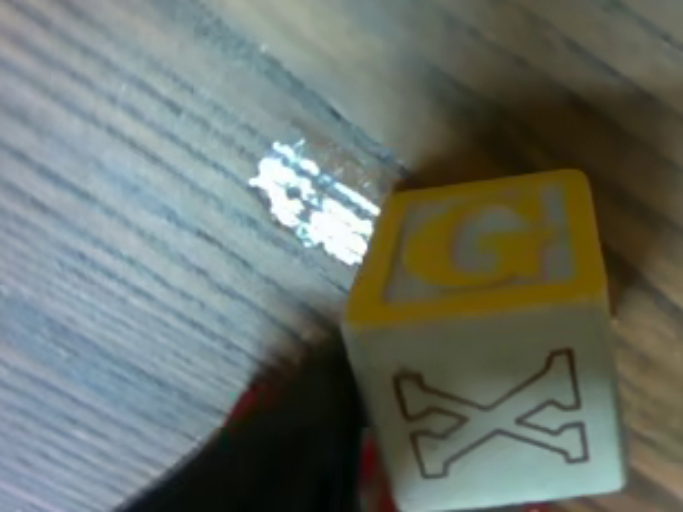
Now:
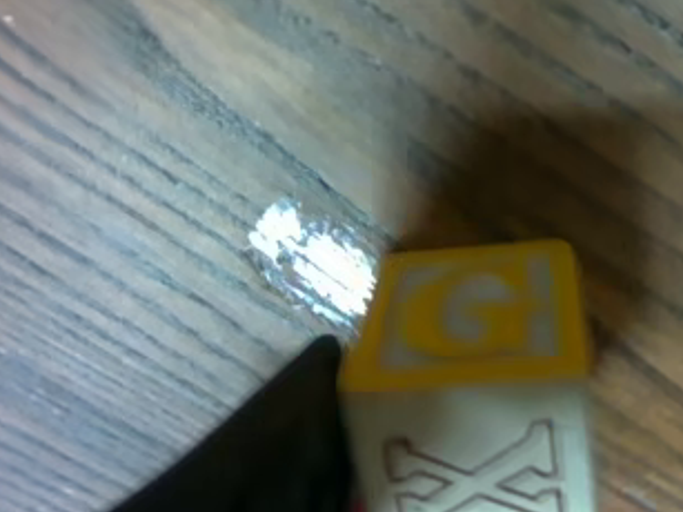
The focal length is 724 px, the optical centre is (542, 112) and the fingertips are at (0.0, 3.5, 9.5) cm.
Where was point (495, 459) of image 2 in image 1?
[512, 393]
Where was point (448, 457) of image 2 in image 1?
[463, 392]
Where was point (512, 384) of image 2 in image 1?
[528, 313]
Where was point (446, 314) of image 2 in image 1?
[455, 245]
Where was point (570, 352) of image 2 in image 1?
[589, 281]
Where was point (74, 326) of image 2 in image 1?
[79, 265]
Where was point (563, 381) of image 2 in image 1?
[583, 309]
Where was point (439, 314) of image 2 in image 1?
[448, 246]
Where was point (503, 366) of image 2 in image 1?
[518, 295]
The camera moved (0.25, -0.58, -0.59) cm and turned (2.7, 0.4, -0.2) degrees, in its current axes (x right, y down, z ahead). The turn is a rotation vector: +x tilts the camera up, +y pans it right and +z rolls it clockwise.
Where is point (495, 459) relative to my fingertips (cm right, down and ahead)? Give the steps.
Match in image 1: (512, 393)
Lens distortion: small
With the camera's turn undone = (512, 393) rotated by (-2.7, -0.4, 0.2) degrees = (505, 433)
Shift in y = 433 − 459 = -26 px
Pixels from centre = 433 − 112 = 321 px
Depth = (focal length × move down − pixels from centre × move ahead) ÷ shift = (724 × (-0.58) − 321 × (-0.59)) ÷ (-26) = (-419.92 − (-189.39)) ÷ (-26) = -230.53 ÷ (-26) = 8.9 cm
Right of the camera = (x − centre x) × depth ÷ focal length = (495 − 542) × 8.9 ÷ 724 = -0.6 cm
Down from the camera = (y − centre y) × depth ÷ focal length = (459 − 112) × 8.9 ÷ 724 = 4.3 cm
From the fingertips = (right, down, depth) − fingertips = (-0.6, 4.3, 8.9) − (0.0, 3.5, 9.5) = (-0.6, 0.8, -0.6) cm
If I closed now, would that point be between the fingertips? yes
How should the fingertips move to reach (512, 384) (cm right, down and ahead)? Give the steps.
Match in image 1: (528, 313)
Lens distortion: small
With the camera's turn undone = (528, 313) rotated by (-2.7, -0.4, 0.2) degrees = (522, 350)
Shift in y = 350 − 384 = -34 px
Pixels from centre = 350 − 112 = 238 px
Depth = (focal length × move down − pixels from centre × move ahead) ÷ shift = (724 × (-0.58) − 238 × (-0.59)) ÷ (-34) = (-419.92 − (-140.42)) ÷ (-34) = -279.5 ÷ (-34) = 8.2 cm
Right of the camera = (x − centre x) × depth ÷ focal length = (512 − 542) × 8.2 ÷ 724 = -0.3 cm
Down from the camera = (y − centre y) × depth ÷ focal length = (384 − 112) × 8.2 ÷ 724 = 3.1 cm
From the fingertips = (right, down, depth) − fingertips = (-0.3, 3.1, 8.2) − (0.0, 3.5, 9.5) = (-0.3, -0.4, -1.3) cm
If I closed now, would that point be between the fingertips? yes
